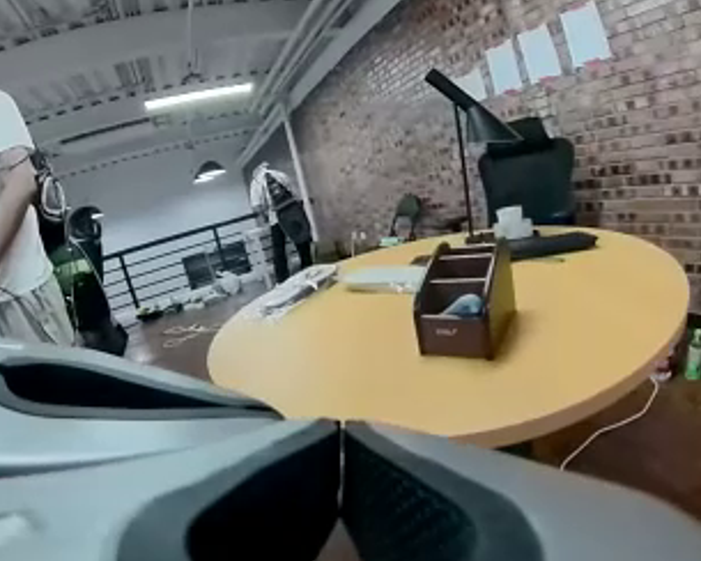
Question: In this picture, how far from the camera is pixel (276, 316)?
Answer: 78 cm.

Question: Please report the distance between the lens and pixel (88, 123).
Answer: 366 cm.

Question: Does pixel (214, 145) sit beyond the 600 cm mark from the camera? True or false?
Answer: False.

Question: Estimate depth: pixel (341, 88).
Answer: 339 cm.

Question: What is the Euclidean distance between pixel (479, 325) and pixel (329, 196)?
Answer: 435 cm.

Question: I'd like the distance from the camera to pixel (479, 325).
Answer: 41 cm.

Question: Okay, pixel (175, 17) versus pixel (329, 196): which one's closer to the camera?
Answer: Pixel (175, 17).

